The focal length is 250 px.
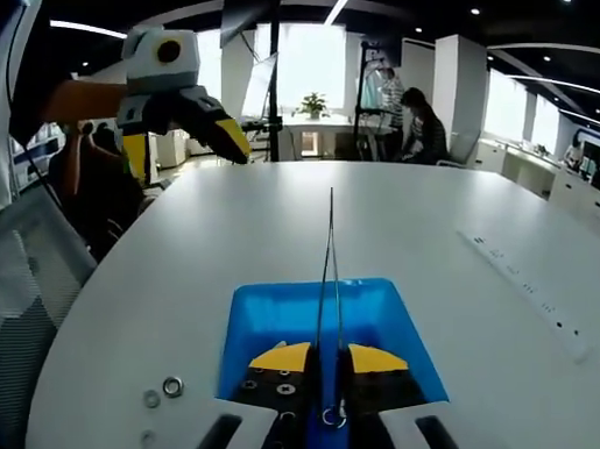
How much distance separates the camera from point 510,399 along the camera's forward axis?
0.335 feet

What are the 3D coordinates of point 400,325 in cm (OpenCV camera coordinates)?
(7.0, 7.2, 15.3)

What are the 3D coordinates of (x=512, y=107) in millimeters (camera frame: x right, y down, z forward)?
(4093, -2461, 3098)

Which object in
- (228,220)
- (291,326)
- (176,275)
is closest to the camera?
(291,326)

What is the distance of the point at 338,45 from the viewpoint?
129.64 inches

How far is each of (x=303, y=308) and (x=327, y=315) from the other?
2.2 cm

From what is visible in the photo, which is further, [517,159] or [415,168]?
[517,159]

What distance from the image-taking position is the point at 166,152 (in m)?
3.486

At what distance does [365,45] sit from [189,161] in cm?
351.1

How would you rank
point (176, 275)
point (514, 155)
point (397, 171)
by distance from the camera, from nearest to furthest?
point (176, 275)
point (397, 171)
point (514, 155)

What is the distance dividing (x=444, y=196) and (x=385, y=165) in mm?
262

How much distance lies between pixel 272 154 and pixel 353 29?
386.9 cm

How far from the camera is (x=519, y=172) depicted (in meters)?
2.011

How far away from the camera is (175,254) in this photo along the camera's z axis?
0.310 metres

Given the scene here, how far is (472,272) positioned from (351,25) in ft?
14.779

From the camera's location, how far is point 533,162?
1786mm

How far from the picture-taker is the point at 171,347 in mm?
180

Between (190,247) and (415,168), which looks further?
(415,168)

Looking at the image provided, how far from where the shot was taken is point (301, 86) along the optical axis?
11.692 feet

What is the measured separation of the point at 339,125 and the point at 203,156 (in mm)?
2986

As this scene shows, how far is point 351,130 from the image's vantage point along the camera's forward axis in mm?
2095

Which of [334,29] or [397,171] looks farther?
[334,29]

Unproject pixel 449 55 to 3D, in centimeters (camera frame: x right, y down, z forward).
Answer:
(225.6, -279.5, 269.7)
